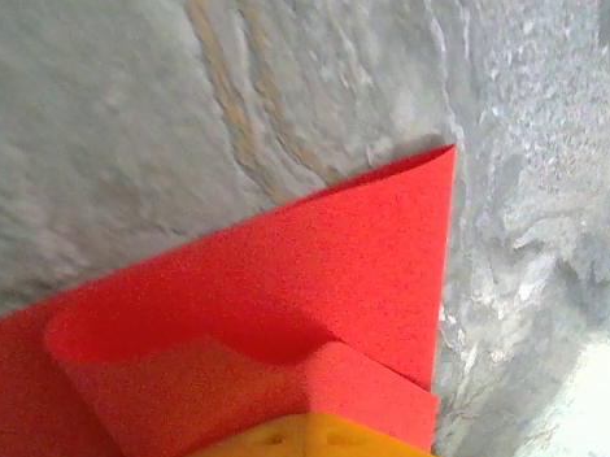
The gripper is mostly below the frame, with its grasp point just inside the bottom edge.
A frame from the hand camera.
claw tip to the red paper at pixel (x=4, y=430) distance	51 millimeters.
